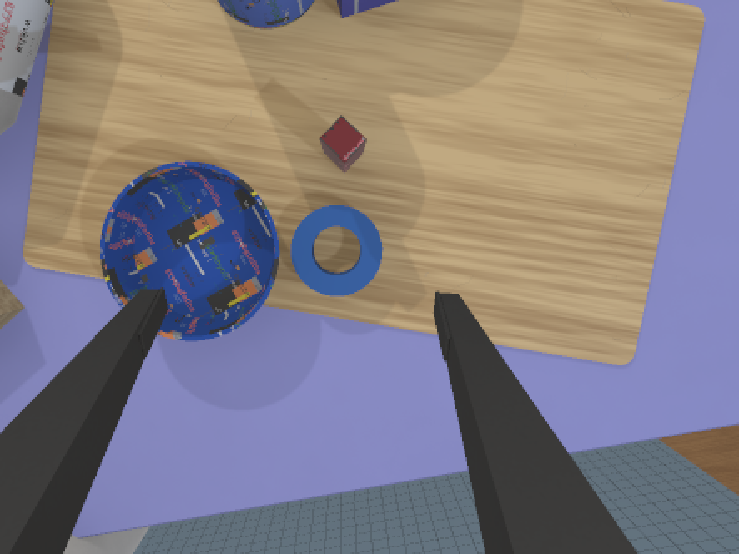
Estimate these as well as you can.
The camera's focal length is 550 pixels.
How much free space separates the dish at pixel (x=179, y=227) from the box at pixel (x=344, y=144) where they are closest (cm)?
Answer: 4.8 centimetres
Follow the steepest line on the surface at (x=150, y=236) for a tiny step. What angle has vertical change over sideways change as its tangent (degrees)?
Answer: 0 degrees
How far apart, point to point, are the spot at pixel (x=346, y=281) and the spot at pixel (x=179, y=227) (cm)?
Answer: 11.9 centimetres
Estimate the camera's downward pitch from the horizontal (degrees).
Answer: 83 degrees
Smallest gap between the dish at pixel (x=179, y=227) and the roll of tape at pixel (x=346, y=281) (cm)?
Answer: 0.8 centimetres
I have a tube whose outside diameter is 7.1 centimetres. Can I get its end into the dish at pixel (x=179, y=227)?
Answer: Yes
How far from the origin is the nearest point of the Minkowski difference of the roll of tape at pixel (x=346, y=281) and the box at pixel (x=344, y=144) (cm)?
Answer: 2.2 centimetres
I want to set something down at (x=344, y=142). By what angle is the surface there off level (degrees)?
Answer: 0 degrees
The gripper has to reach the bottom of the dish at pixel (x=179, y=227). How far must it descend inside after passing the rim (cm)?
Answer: 3.5 centimetres
